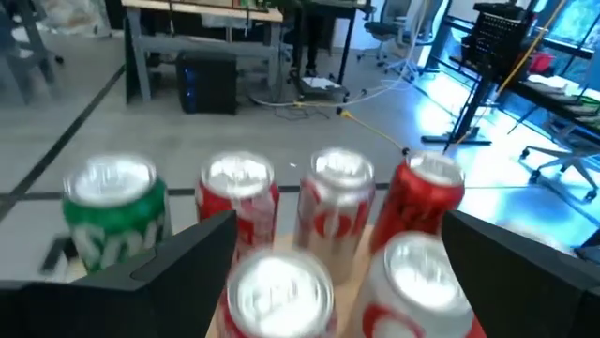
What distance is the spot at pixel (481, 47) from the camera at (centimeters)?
Looks like 211 cm.
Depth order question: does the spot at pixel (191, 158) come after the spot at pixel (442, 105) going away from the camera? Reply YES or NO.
NO
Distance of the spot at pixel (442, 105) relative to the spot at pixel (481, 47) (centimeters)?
Just about 142 cm.
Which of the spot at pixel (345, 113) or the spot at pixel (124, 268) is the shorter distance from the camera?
The nearer one is the spot at pixel (124, 268).
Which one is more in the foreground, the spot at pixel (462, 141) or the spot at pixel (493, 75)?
Closer: the spot at pixel (493, 75)
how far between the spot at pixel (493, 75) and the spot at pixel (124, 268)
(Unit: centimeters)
I'd say 248 cm.
